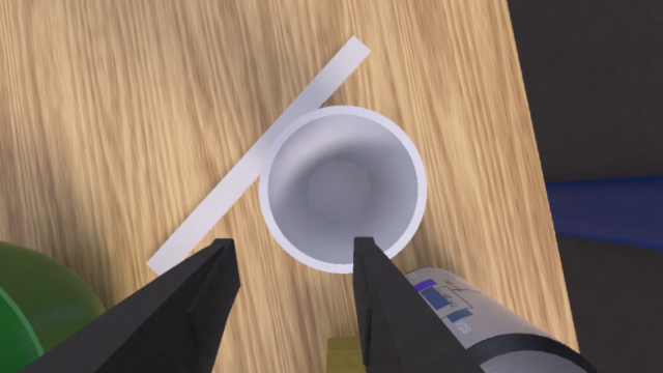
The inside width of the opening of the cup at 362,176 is 7.0 centimeters.
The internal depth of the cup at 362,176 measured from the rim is 8.2 centimeters.
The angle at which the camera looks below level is 88°.
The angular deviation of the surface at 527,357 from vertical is 90°.
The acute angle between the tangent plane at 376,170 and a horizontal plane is 78°.
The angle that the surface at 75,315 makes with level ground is 82°.
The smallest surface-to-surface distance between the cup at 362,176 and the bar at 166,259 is 2.5 centimeters.
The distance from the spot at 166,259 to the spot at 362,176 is 16.2 centimeters.
